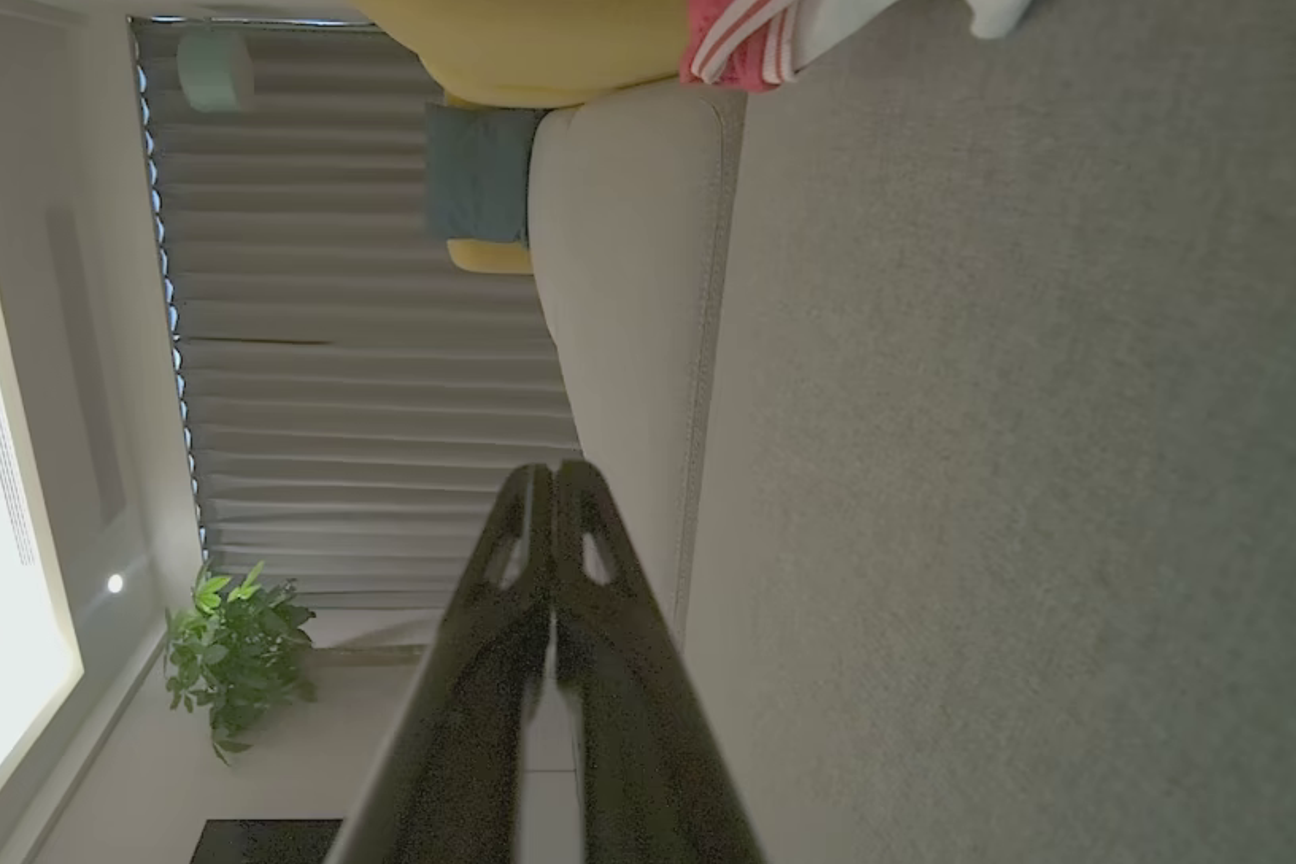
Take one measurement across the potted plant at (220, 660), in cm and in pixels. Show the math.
Physical span ≈ 73.8 cm
Endpoints: (172, 697), (298, 603)
Span in the image = √((298 - 172)² + (697 - 603)²) = 157 px
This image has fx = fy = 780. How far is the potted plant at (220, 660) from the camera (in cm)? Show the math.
Depth = focal length · physical span / span in the image = 780 · 73.8 / 157 = 366.6 cm
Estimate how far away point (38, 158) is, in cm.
323.7
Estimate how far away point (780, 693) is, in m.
0.297
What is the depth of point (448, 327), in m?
3.923
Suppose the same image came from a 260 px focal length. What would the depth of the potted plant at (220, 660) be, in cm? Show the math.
Depth = focal length · physical span / span in the image = 260 · 73.8 / 157 = 122.2 cm
